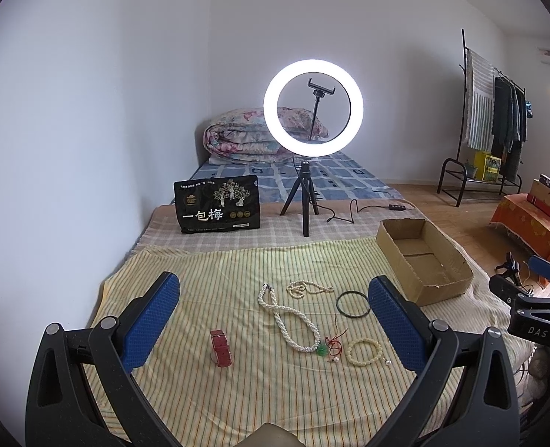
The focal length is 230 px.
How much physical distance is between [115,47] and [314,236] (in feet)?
2.447

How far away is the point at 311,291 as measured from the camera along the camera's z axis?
0.441 metres

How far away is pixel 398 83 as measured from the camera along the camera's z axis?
4.970ft

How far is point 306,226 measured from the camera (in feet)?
2.088

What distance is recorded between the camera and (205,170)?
1229mm

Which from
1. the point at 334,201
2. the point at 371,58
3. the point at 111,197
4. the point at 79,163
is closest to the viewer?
the point at 79,163

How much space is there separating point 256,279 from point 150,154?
0.543 meters

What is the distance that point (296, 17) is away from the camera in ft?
4.065

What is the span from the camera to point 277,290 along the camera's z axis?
0.444 meters

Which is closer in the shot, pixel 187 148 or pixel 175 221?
pixel 175 221

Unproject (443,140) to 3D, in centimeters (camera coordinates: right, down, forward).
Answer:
(175.5, -82.1, 176.9)

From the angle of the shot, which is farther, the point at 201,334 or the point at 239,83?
the point at 239,83

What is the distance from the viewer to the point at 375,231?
2.095 feet

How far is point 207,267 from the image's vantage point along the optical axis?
0.497 meters

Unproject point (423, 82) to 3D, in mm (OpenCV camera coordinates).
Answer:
(1401, -1290, 1484)

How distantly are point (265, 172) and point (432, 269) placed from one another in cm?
91.0

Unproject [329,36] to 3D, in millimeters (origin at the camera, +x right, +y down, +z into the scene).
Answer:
(445, -1478, 1327)

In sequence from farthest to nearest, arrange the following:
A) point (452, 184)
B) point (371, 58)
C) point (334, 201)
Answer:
point (452, 184) → point (371, 58) → point (334, 201)

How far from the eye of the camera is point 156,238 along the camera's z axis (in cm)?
58.5

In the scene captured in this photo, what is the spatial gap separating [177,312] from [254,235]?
30.6 centimetres

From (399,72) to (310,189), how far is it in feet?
5.789

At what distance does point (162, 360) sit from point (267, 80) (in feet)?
5.920
